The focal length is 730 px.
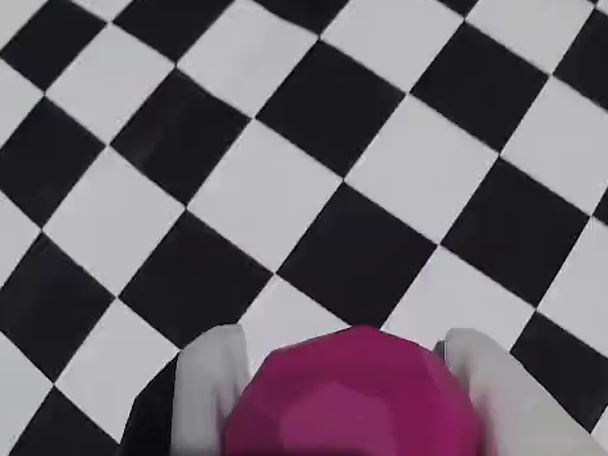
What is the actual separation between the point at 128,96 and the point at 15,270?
0.131 feet

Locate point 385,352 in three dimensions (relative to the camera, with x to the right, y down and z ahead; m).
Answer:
(0.010, 0.016, 0.091)

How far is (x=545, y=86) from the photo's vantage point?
0.128 metres

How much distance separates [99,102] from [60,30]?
0.023 meters

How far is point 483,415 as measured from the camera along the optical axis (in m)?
0.090

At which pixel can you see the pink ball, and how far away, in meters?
[352,444], 0.080 meters

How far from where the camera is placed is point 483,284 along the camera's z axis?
0.387ft

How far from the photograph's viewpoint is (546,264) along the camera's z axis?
118 mm

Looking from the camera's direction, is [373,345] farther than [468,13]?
No

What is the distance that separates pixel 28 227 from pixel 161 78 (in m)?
0.038

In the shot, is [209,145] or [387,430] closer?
[387,430]

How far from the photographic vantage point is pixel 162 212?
4.95 inches

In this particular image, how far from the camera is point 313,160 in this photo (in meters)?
0.127

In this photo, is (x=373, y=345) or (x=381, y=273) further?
(x=381, y=273)

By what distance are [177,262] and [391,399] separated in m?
0.053

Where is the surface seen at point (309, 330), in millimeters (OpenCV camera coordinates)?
(1, 17, 118)

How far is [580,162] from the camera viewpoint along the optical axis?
123 millimetres

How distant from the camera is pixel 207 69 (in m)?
0.134
